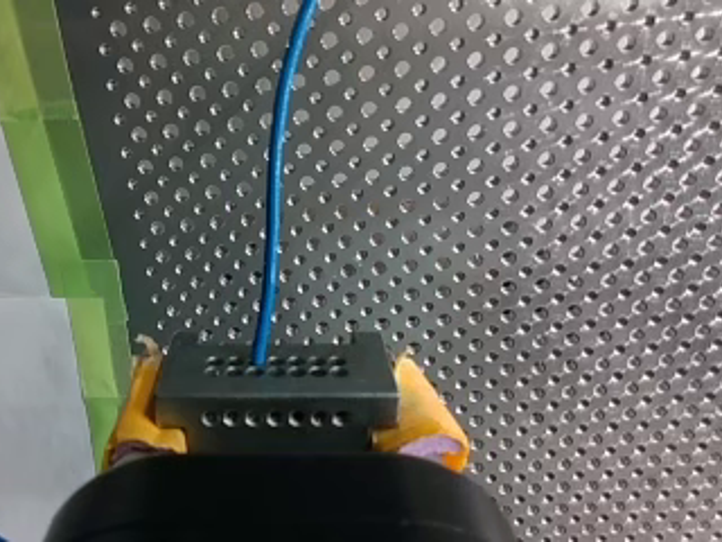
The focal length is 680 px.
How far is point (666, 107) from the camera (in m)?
0.384
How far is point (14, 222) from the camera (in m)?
0.450
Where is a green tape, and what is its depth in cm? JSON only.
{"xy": [64, 226], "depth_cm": 44.7}
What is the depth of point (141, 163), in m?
0.426
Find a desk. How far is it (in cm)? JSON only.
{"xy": [574, 226], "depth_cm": 41.6}
